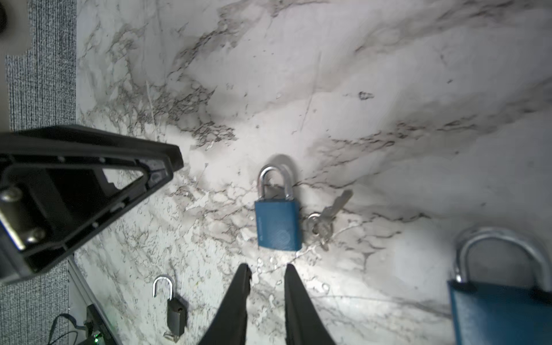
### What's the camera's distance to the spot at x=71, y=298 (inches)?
21.9 inches

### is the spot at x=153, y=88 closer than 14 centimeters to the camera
no

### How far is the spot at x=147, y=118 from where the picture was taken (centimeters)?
28.0 centimeters

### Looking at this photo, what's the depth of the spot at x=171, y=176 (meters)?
0.121 meters

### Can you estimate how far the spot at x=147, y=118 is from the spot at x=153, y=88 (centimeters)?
4.2 centimeters

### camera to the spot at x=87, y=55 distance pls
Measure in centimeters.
41.5 centimeters

